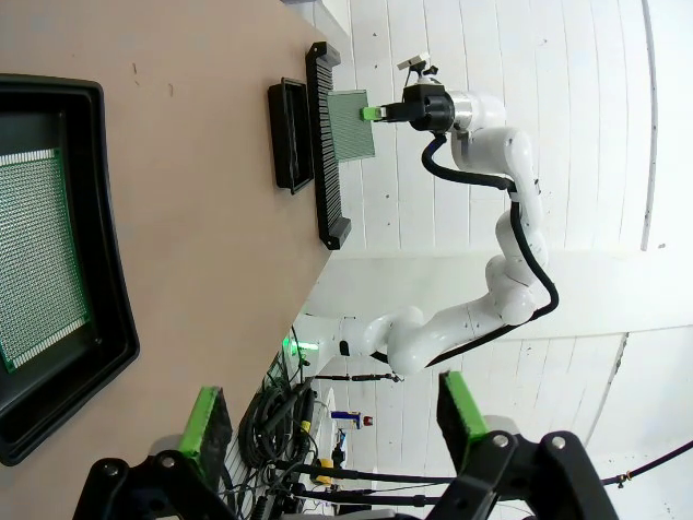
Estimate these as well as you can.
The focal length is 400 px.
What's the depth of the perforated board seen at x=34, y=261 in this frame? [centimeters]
roughly 18.4 cm
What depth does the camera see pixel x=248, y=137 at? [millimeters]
roughly 509 mm
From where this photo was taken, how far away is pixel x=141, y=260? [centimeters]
roughly 29.5 cm
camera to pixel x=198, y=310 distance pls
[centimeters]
roughly 38.6 cm
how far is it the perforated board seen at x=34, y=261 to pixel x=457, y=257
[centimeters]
roughly 206.4 cm
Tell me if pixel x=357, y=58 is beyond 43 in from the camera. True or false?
true
